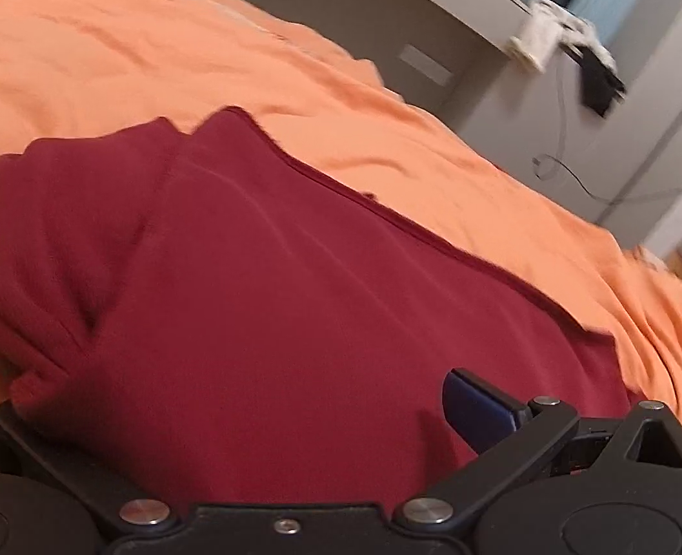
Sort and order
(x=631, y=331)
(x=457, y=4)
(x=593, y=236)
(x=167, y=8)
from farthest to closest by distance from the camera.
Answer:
(x=457, y=4)
(x=593, y=236)
(x=631, y=331)
(x=167, y=8)

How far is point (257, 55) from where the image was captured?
0.43 meters

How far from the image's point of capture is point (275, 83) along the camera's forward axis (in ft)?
1.36

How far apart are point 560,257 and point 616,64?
171.5 cm

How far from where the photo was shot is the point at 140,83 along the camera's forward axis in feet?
0.95

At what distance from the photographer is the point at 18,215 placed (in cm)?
11.6

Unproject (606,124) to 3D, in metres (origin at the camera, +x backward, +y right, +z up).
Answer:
(-1.623, 1.059, 0.579)

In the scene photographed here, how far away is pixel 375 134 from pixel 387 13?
5.905 ft

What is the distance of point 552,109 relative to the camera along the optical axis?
1624mm

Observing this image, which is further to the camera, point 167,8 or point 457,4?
point 457,4

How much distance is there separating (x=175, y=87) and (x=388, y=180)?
0.593ft

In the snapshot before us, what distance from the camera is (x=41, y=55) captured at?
22.2 cm

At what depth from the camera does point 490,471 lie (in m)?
0.07

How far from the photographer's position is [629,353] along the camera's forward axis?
41.8 cm

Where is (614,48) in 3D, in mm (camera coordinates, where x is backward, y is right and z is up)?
(-1731, 1255, 993)

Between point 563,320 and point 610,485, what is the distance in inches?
12.35

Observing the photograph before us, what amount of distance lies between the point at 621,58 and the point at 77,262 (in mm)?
2202

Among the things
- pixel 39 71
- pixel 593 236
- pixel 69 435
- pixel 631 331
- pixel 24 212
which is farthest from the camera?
pixel 593 236

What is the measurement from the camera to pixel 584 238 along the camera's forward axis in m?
0.63

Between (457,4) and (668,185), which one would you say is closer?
(457,4)

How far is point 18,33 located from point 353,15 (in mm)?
1992

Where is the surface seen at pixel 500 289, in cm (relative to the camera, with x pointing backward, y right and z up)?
(-31.1, 10.6, -0.9)

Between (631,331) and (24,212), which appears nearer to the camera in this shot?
(24,212)
